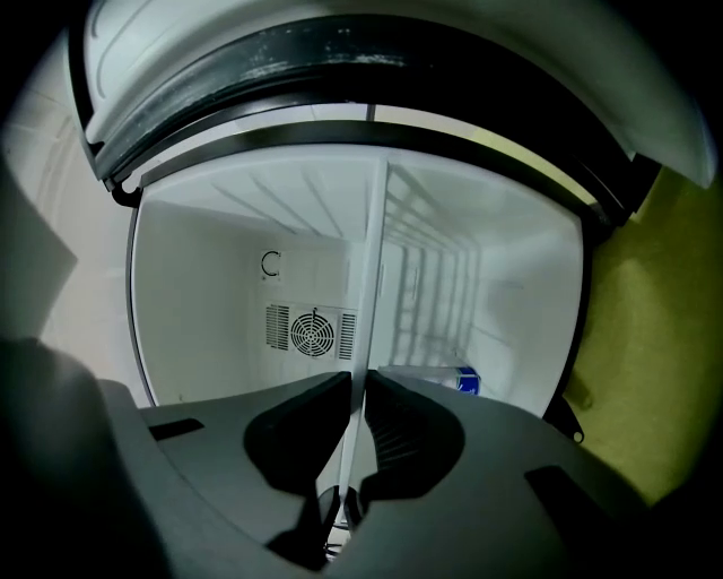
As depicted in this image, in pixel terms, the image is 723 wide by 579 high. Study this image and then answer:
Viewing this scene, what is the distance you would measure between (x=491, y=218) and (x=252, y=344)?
423 millimetres

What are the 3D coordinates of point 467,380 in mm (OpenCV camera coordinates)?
(138, 120, 180)

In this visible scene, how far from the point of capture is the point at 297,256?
0.292 metres

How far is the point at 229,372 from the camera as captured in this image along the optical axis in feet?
0.806

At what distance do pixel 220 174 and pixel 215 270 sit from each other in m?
0.177

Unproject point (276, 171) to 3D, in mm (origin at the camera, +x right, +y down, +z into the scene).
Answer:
(-53, -75, 92)

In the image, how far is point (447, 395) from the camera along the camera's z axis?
0.064 metres

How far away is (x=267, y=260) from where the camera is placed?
0.295m

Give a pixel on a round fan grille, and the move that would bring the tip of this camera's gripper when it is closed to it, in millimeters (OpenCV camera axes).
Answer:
[307, 331], offset (-84, 28, 187)

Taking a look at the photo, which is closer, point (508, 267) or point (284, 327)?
point (508, 267)

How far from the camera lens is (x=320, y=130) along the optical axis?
0.071m

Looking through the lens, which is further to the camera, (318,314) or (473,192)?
(318,314)

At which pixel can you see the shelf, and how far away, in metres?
(371, 283), 0.095 metres

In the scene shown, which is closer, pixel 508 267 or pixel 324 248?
pixel 508 267

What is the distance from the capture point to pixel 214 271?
0.208m

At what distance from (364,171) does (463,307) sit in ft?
0.824

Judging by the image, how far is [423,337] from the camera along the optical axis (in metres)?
0.285

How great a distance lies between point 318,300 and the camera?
0.974 ft

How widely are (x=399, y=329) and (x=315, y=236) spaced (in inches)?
8.54
